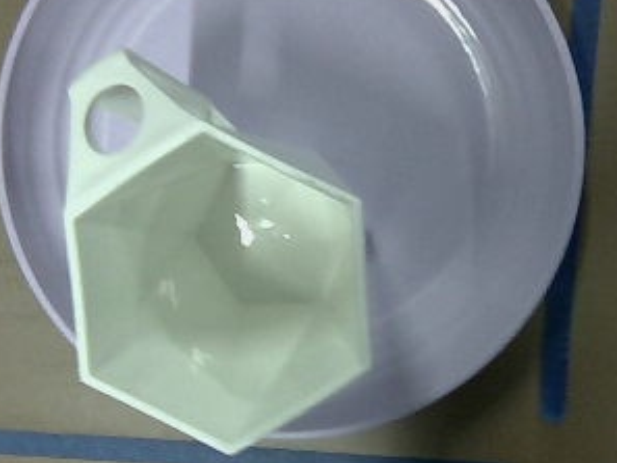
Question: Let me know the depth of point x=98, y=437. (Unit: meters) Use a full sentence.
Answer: Point x=98, y=437 appears at a camera distance of 0.374 m.

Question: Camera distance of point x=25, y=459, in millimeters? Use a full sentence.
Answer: The range from the camera to point x=25, y=459 is 378 mm.

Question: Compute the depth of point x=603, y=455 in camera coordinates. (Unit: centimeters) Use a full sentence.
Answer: Seen from the camera, point x=603, y=455 lies at a depth of 35.2 cm.

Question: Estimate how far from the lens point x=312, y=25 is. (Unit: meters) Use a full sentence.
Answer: The camera is separated from point x=312, y=25 by 0.336 m.

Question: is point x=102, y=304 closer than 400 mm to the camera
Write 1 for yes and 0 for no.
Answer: 1

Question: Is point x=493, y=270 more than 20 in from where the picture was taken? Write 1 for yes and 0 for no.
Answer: 0

